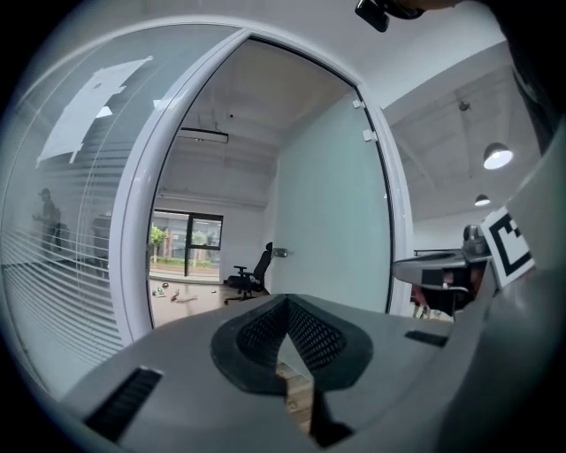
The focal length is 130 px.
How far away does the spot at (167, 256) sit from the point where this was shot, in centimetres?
297.8 centimetres
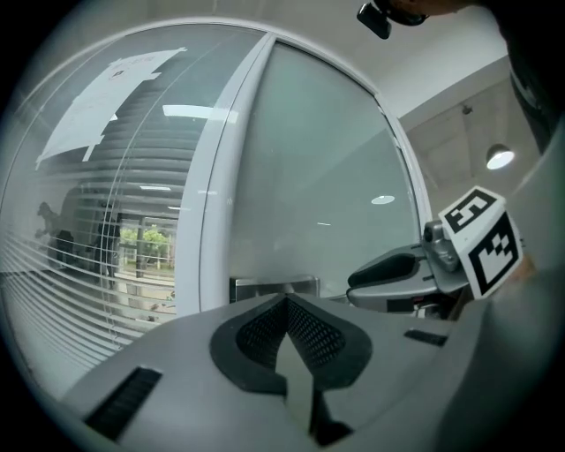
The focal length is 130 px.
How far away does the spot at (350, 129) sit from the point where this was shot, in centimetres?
43.1 centimetres
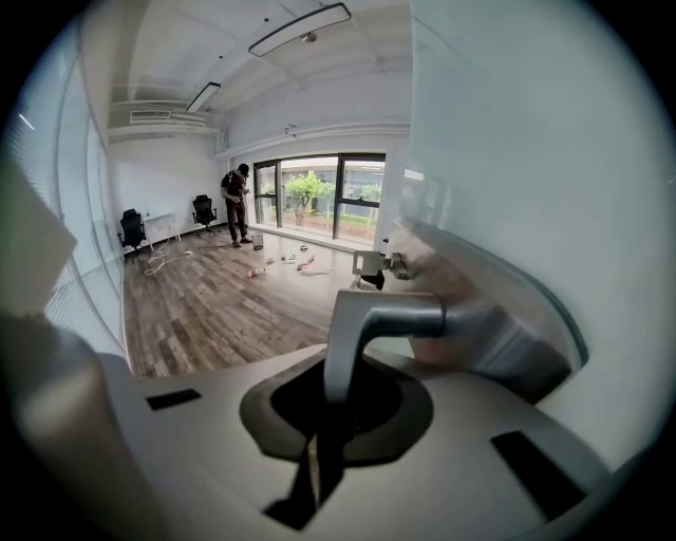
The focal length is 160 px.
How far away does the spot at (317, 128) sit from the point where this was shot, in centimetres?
203.0 centimetres
